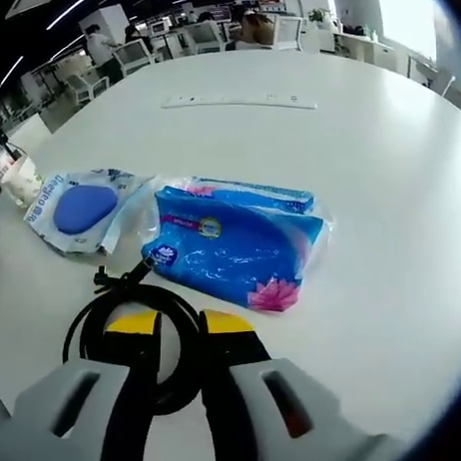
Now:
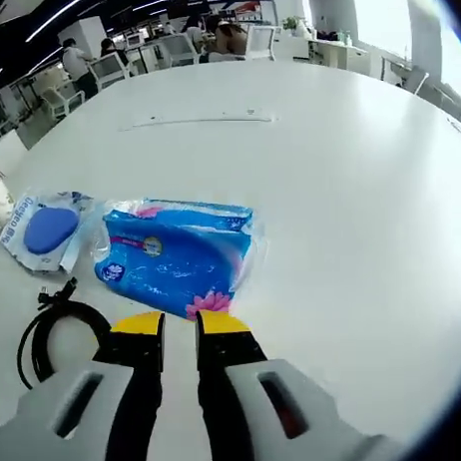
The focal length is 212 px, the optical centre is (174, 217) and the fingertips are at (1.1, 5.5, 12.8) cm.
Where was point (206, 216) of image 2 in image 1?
[264, 198]
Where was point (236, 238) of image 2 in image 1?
[305, 222]
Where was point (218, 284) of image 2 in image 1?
[281, 271]
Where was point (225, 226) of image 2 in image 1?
[287, 209]
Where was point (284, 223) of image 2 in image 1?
[340, 210]
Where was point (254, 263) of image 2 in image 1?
[322, 250]
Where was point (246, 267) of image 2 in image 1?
[316, 253]
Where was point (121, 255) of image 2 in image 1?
[173, 237]
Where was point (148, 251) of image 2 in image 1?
[204, 233]
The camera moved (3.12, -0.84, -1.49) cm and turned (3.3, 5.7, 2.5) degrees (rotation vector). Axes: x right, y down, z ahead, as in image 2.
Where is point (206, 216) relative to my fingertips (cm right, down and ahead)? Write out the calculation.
Match in image 1: (264, 198)
Lens distortion: too large to triangulate
Depth ≈ 19.6 cm
Right of the camera = (x − centre x) × depth / focal length = (206 − 174) × 19.6 / 212 = 3.0 cm
Down from the camera = (y − centre y) × depth / focal length = (216 − 217) × 19.6 / 212 = -0.1 cm
From the fingertips = (right, down, depth) − fingertips = (3.0, -0.1, 19.6) − (1.1, 5.5, 12.8) = (1.9, -5.6, 6.8) cm
Would closing now pinch that exact spot? no
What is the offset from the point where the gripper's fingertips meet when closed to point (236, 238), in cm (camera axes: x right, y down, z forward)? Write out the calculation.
Match in image 1: (305, 222)
Lens distortion: too large to triangulate
Depth ≈ 14.3 cm
Right of the camera ≈ 4.4 cm
Down from the camera ≈ 1.5 cm
From the fingertips = (right, down, depth) − fingertips = (4.4, 1.5, 14.3) − (1.1, 5.5, 12.8) = (3.3, -4.0, 1.5) cm
Would closing now pinch that exact spot? no
